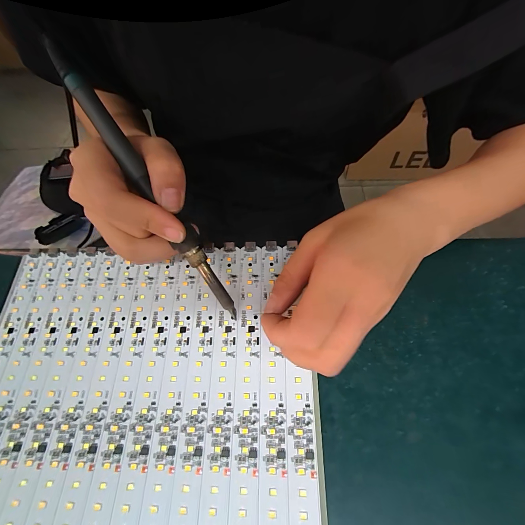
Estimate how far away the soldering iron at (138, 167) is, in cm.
18.0
